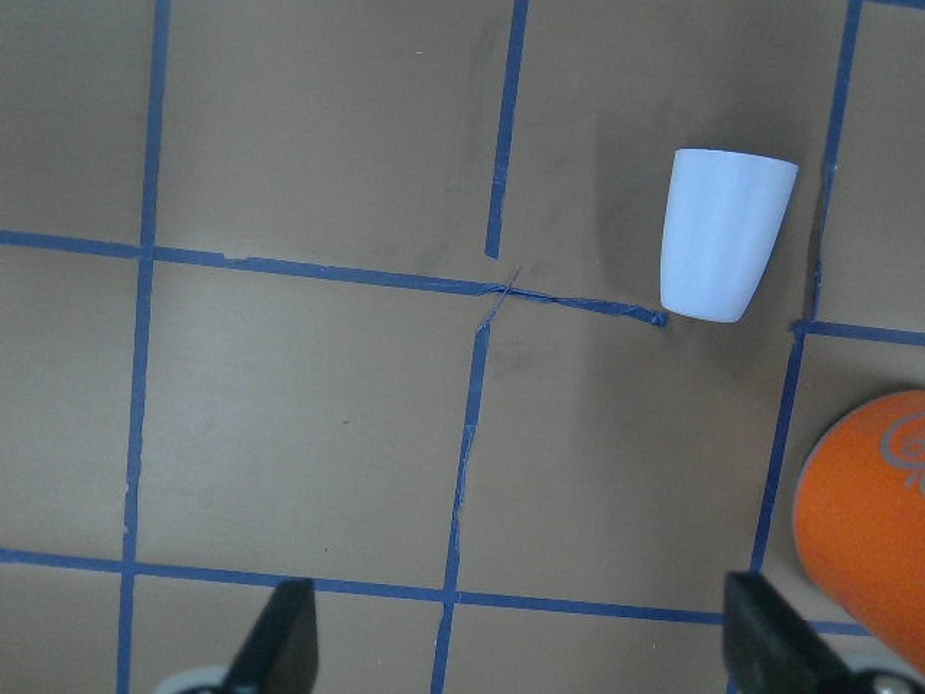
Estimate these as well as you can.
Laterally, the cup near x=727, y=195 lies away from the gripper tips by 15 cm to the right.
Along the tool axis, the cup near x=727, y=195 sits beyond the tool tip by 28 cm.
